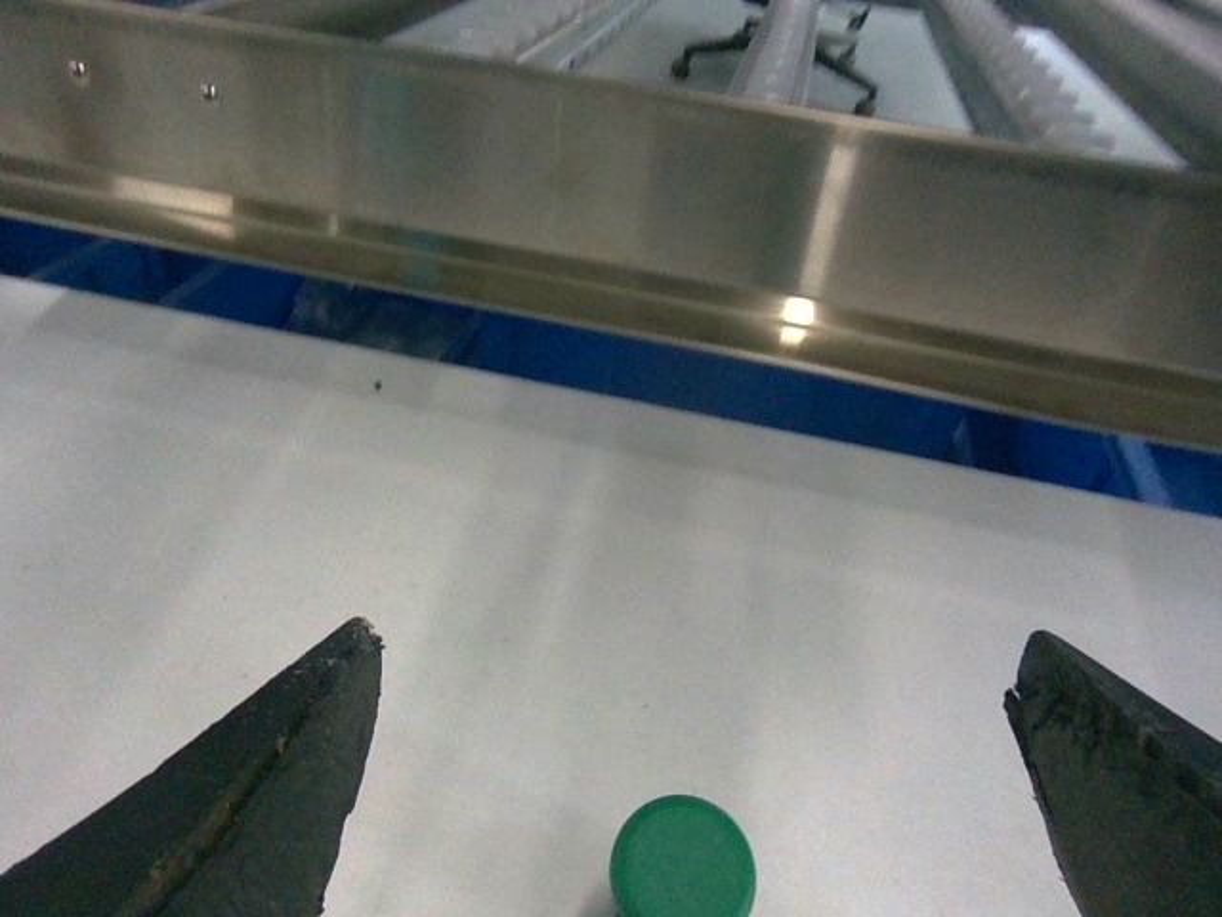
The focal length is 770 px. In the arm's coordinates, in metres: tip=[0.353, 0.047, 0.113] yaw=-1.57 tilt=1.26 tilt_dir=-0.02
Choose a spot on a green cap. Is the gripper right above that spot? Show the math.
Green cap: at (682, 856)
Where the gripper would land: (639, 881)
Gap right in the picture ≈ 0.011 m
Gap up in the picture ≈ 0.006 m
Picture right, in the arm's axes = (cos(yaw), sin(yaw)) = (cos(-1.57), sin(-1.57)) = (0.001, -1.000)
Picture up, in the arm's axes = (-sin(yaw), cos(yaw)) = (1.000, 0.001)
Move = gap right × picture right + gap up × picture up = 0.011 × (0.001, -1.000) + 0.006 × (1.000, 0.001) = (0.006, -0.011) m
New position = tip + move = (0.353, 0.047) + (0.006, -0.011) = (0.359, 0.036) m
Distance to move = √(0.006² + (-0.011)²) = 0.013 m
Lined up (within 0.02 m)? 0.013 < 0.02, so yes
